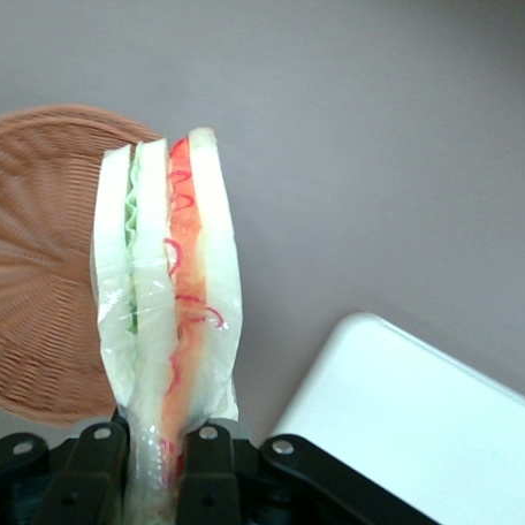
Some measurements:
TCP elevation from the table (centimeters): 29.2
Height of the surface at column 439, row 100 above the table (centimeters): 0.0
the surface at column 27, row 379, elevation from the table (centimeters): 3.1
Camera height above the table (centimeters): 44.8
